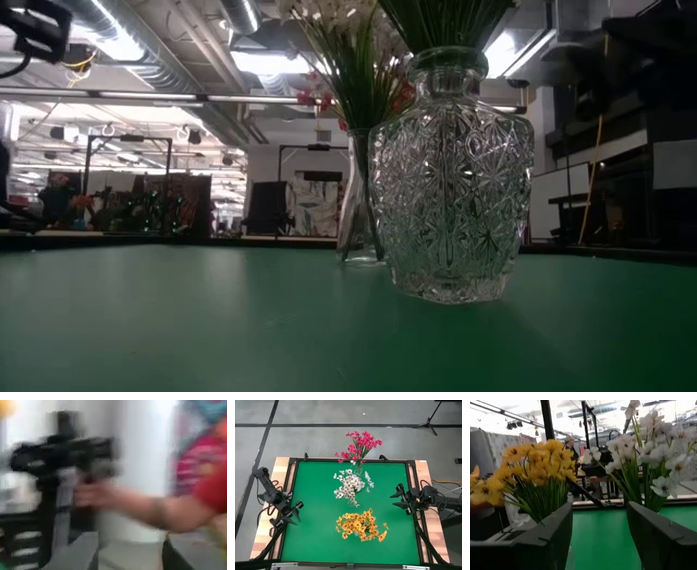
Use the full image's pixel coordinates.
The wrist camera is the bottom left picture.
**Say the depth of the point at 60,500. I need it in centimeters.**
92 centimetres

**how far behind the point at 172,555, depth-wise, is the point at 208,406, in centimeters?**
182 centimetres

**How far is the point at 208,437 from where the picture was taken, in centimeters?**
190 centimetres

**Find the real distance, not the image one, between the point at 172,555 and the point at 60,500. I need it in centimeters.**
85 centimetres

